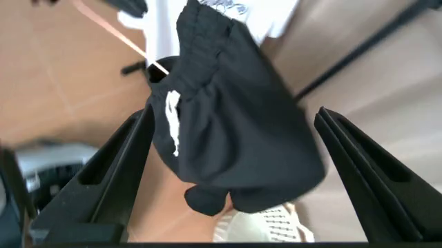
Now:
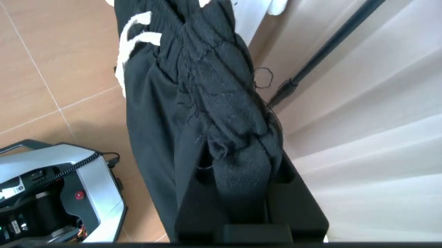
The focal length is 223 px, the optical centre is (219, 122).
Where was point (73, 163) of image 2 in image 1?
[84, 161]
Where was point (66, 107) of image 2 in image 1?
[76, 106]
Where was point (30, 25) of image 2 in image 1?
[42, 25]
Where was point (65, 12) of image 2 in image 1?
[76, 13]
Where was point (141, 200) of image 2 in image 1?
[143, 195]
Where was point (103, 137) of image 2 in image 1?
[110, 135]
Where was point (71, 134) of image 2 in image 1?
[80, 132]
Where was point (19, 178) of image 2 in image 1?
[36, 173]
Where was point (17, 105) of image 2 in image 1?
[30, 102]
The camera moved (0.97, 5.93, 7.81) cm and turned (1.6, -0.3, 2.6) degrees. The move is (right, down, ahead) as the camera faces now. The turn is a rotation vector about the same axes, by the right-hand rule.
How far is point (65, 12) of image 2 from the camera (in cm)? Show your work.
Same point in image 1: (76, 13)
Lens distortion: small
With the camera's turn undone = (76, 13) rotated by (-1.6, 0.3, -2.6) degrees = (75, 27)
Shift in y = 27 - 12 = 15 px
Pixels from centre = 27 - 122 = -95 px
Depth = (focal length × move down - pixels from centre × move ahead) / shift = (223 × 5.93 - (-95) × 7.81) / 15 = (1322.39 - (-741.95)) / 15 = 2064.34 / 15 = 137.6 cm
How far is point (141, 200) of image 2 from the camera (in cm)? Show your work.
Same point in image 1: (143, 195)
Lens distortion: small
With the camera's turn undone = (143, 195) rotated by (-1.6, 0.3, -2.6) degrees = (147, 205)
Shift in x = 147 - 141 = 6 px, too small to triangulate
Depth ≈ 109.1 cm
